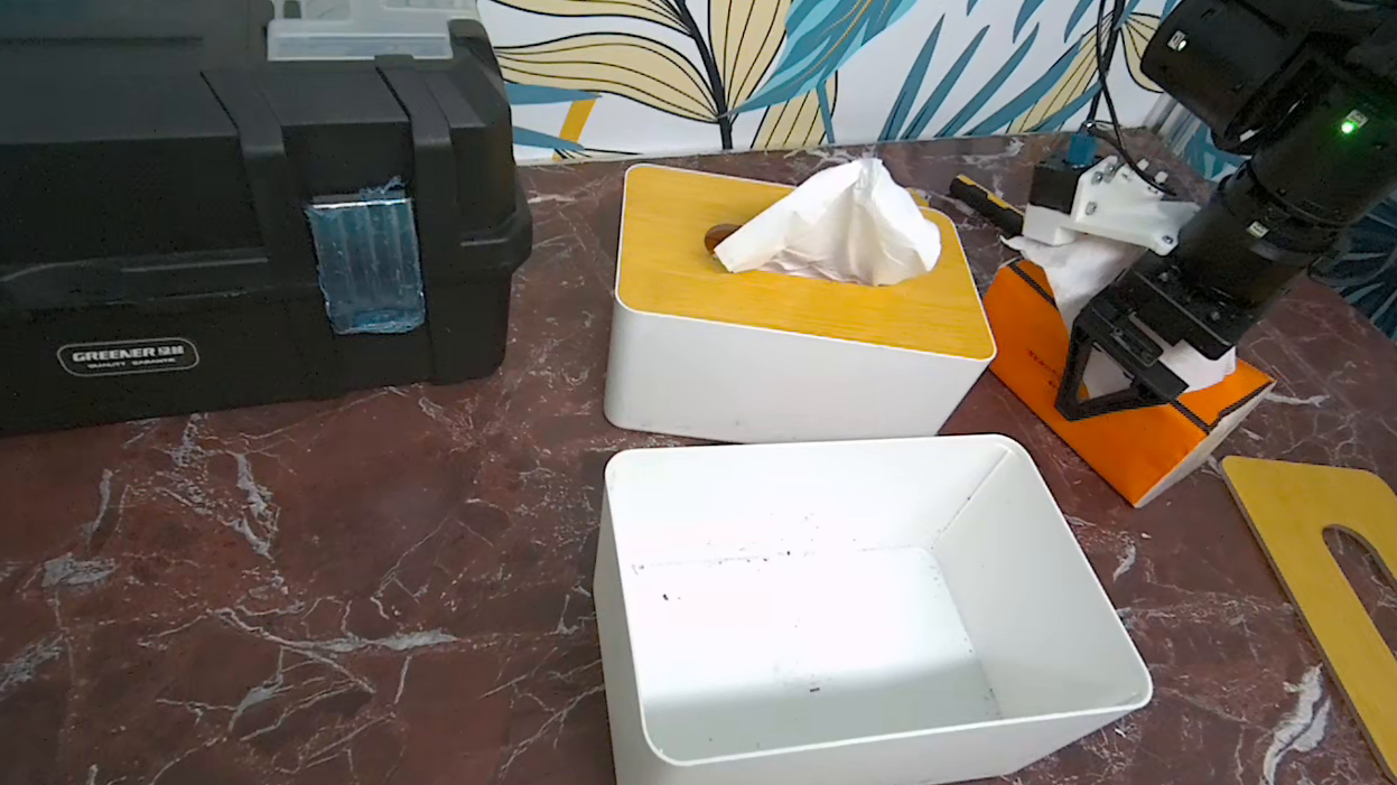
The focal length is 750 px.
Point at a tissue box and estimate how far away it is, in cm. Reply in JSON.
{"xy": [761, 357], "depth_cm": 41.3}
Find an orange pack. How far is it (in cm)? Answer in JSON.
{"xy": [1149, 446], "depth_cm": 46.5}
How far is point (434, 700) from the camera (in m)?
0.354
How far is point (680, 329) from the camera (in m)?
0.397
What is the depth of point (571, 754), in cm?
34.9
